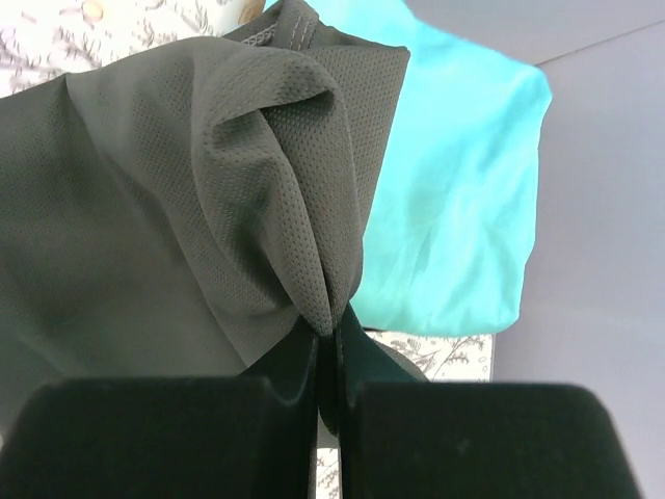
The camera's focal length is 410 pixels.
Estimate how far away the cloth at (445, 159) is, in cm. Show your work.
True size ≈ 21.7 cm
Opposite edges: (427, 25), (469, 334)
Size in pixels = √((469 - 427)² + (334 - 25)²) = 312 px
Depth = focal length · true size / size in pixels = 410 · 21.7 / 312 = 28.5 cm
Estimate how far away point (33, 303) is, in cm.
16.5
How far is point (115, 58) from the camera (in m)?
0.207
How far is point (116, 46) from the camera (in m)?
0.207
